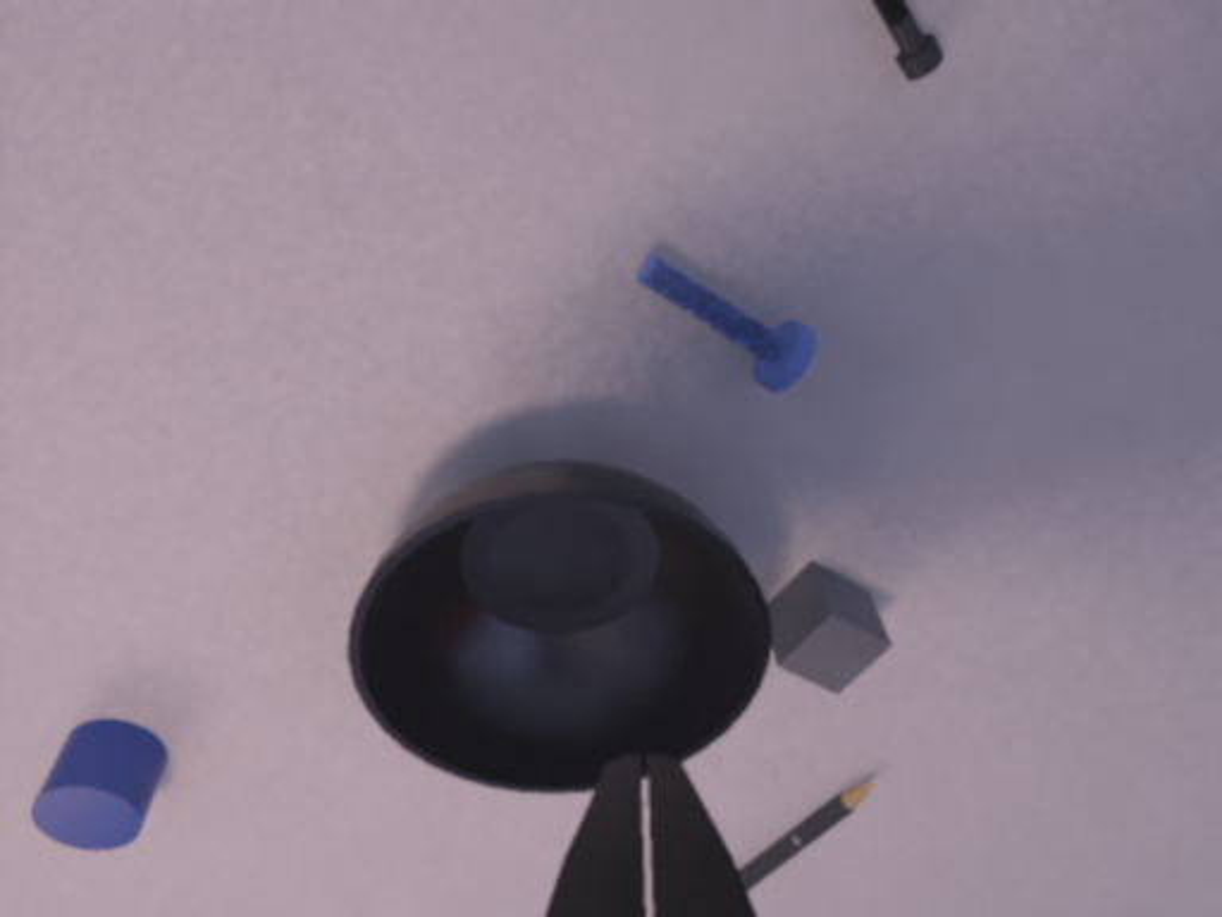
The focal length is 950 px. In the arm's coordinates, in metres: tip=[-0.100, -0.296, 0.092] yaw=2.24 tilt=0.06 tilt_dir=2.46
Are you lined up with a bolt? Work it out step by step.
Bolt: pixel (772, 345)
Spot straight below the gripper: (599, 354)
Gap right in the image ≈ 0.044 m
Gap up in the image ≈ 0.006 m
Image right, in the arm's axes = (cos(yaw), sin(yaw)) = (cos(2.24), sin(2.24)) = (-0.620, 0.784)
Image up, in the arm's axes = (-sin(yaw), cos(yaw)) = (-0.784, -0.620)
Move = gap right * image right + gap up * image up = 0.044 * (-0.620, 0.784) + 0.006 * (-0.784, -0.620) = (-0.032, 0.031) m
Goal = tip + move = (-0.100, -0.296) + (-0.032, 0.031) = (-0.132, -0.265) m
Distance to move = sqrt((-0.032)^2 + 0.031^2) = 0.045 m
Lined up (within 0.02 m)? 0.045 >= 0.02, so no
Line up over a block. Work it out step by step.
Block: pixel (826, 629)
Spot straight below the gripper: (599, 354)
Gap right in the image ≈ 0.063 m
Gap up in the image ≈ -0.084 m
Image right, in the arm's axes = (cos(yaw), sin(yaw)) = (cos(2.24), sin(2.24)) = (-0.620, 0.784)
Image up, in the arm's axes = (-sin(yaw), cos(yaw)) = (-0.784, -0.620)
Move = gap right * image right + gap up * image up = 0.063 * (-0.620, 0.784) + (-0.084) * (-0.784, -0.620) = (0.027, 0.101) m
Goal = tip + move = (-0.100, -0.296) + (0.027, 0.101) = (-0.073, -0.195) m
Distance to move = sqrt(0.027^2 + 0.101^2) = 0.105 m
Lined up before the move (within 0.02 m)? 0.105 >= 0.02, so no
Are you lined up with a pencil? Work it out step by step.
Pencil: pixel (805, 834)
Spot straight below the gripper: (599, 354)
Gap right in the image ≈ 0.071 m
Gap up in the image ≈ -0.214 m
Image right, in the arm's axes = (cos(yaw), sin(yaw)) = (cos(2.24), sin(2.24)) = (-0.620, 0.784)
Image up, in the arm's axes = (-sin(yaw), cos(yaw)) = (-0.784, -0.620)
Move = gap right * image right + gap up * image up = 0.071 * (-0.620, 0.784) + (-0.214) * (-0.784, -0.620) = (0.124, 0.188) m
Goal = tip + move = (-0.100, -0.296) + (0.124, 0.188) = (0.024, -0.108) m
Distance to move = sqrt(0.124^2 + 0.188^2) = 0.225 m
Lined up (within 0.02 m)? 0.225 >= 0.02, so no
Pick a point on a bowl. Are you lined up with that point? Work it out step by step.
Bowl: pixel (559, 629)
Spot straight below the gripper: (599, 354)
Gap right in the image ≈ -0.017 m
Gap up in the image ≈ -0.096 m
Image right, in the arm's axes = (cos(yaw), sin(yaw)) = (cos(2.24), sin(2.24)) = (-0.620, 0.784)
Image up, in the arm's axes = (-sin(yaw), cos(yaw)) = (-0.784, -0.620)
Move = gap right * image right + gap up * image up = -0.017 * (-0.620, 0.784) + (-0.096) * (-0.784, -0.620) = (0.086, 0.046) m
Goal = tip + move = (-0.100, -0.296) + (0.086, 0.046) = (-0.014, -0.250) m
Distance to move = sqrt(0.086^2 + 0.046^2) = 0.098 m
Lined up (within 0.02 m)? 0.098 >= 0.02, so no
